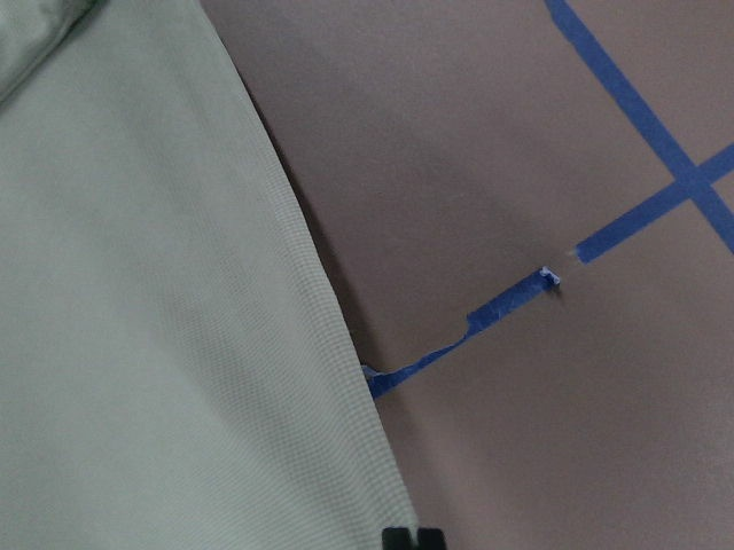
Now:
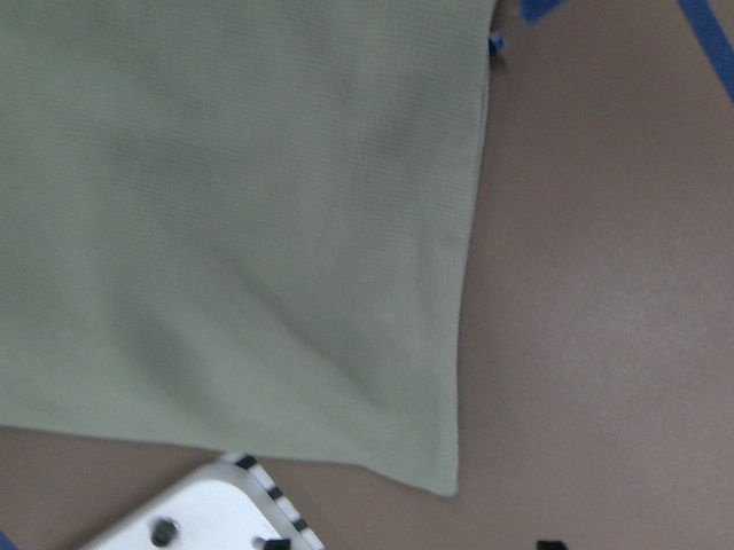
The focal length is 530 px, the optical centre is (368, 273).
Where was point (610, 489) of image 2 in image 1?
out of view
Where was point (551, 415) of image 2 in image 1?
out of view
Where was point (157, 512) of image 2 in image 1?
out of view
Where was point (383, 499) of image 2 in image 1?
out of view
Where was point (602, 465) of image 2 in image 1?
out of view
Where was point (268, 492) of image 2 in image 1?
out of view
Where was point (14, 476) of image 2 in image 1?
out of view
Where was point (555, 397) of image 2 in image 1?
out of view
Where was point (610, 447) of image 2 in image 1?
out of view
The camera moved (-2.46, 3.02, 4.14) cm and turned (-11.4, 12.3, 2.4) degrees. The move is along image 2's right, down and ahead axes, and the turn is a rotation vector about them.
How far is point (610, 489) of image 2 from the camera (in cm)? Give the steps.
Match in image 1: out of view, so can't triangulate
Estimated depth: about 24.2 cm
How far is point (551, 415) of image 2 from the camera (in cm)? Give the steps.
Match in image 1: out of view, so can't triangulate
Estimated depth: about 23.8 cm
